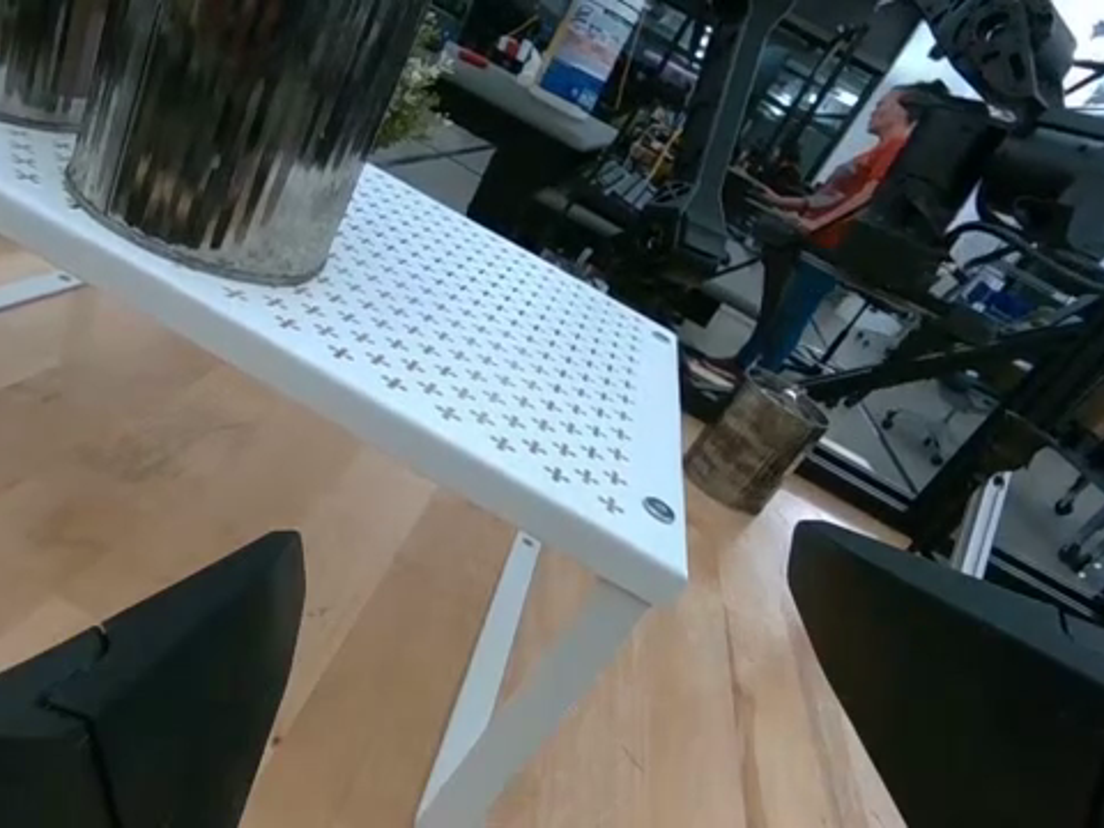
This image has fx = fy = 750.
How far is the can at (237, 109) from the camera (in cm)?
18.3
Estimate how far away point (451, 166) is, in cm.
112.5
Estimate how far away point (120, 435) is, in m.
0.346
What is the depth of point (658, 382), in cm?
29.7
